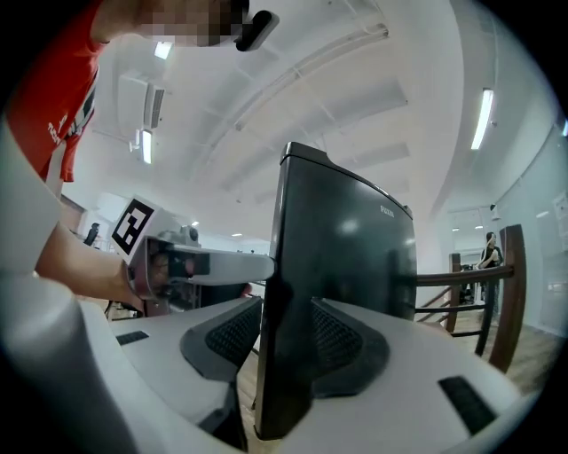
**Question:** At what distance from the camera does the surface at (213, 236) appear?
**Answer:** 568.5 centimeters

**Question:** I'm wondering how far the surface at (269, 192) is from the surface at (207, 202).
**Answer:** 250.5 centimeters

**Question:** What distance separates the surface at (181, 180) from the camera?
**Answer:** 396.6 centimeters

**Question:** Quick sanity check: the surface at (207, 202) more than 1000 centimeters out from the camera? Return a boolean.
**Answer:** False

